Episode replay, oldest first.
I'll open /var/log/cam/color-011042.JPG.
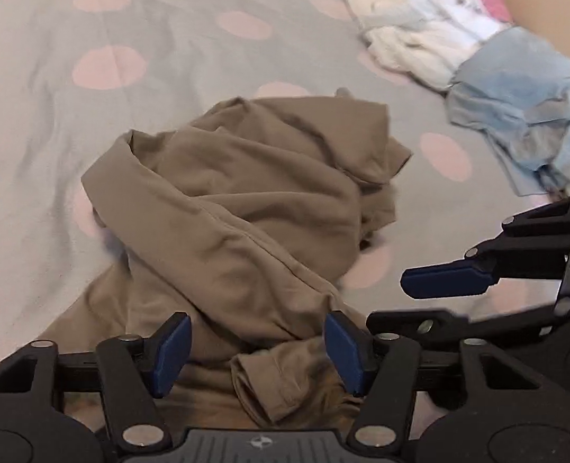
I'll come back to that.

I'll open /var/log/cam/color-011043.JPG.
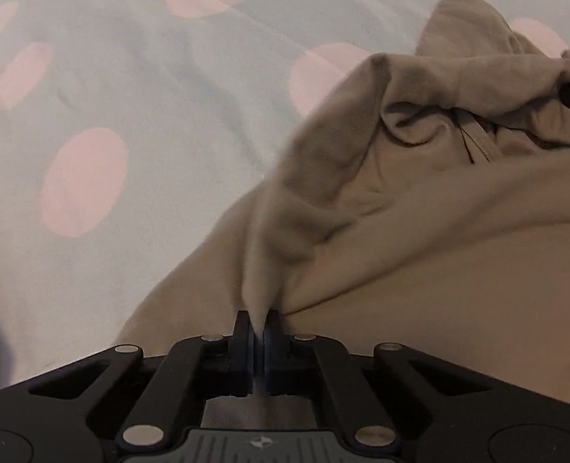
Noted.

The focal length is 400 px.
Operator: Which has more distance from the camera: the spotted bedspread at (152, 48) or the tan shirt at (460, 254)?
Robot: the spotted bedspread
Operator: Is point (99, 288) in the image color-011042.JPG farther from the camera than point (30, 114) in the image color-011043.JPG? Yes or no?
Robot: no
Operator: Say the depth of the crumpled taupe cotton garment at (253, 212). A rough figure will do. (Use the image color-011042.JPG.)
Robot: 22 centimetres
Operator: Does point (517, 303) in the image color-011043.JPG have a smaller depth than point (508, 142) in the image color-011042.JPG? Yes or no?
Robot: yes
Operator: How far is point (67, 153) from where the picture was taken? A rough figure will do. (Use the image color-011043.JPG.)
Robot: 24 centimetres
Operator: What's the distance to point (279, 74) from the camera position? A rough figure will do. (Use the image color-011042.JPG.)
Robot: 40 centimetres
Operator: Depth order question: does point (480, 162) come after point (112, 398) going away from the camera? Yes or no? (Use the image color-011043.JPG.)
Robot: yes
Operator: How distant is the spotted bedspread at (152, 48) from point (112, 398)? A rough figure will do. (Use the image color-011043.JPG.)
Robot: 27 centimetres
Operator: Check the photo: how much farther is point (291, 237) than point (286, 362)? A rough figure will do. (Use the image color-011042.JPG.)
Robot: 4 centimetres
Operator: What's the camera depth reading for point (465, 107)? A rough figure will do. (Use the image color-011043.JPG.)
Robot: 19 centimetres
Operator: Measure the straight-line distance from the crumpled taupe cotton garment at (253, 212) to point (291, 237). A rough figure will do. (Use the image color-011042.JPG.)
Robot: 3 centimetres
